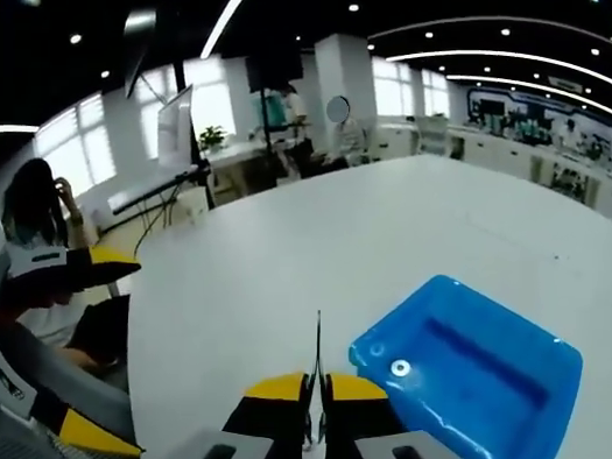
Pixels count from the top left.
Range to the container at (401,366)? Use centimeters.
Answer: About 17.3 cm.
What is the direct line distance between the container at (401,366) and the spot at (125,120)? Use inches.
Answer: About 182.3 in.
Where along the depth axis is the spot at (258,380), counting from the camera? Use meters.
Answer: About 0.183 m.
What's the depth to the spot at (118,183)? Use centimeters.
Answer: About 325.5 cm.
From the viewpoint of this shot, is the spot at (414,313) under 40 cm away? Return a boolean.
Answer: True
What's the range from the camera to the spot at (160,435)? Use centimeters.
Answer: About 12.7 cm.
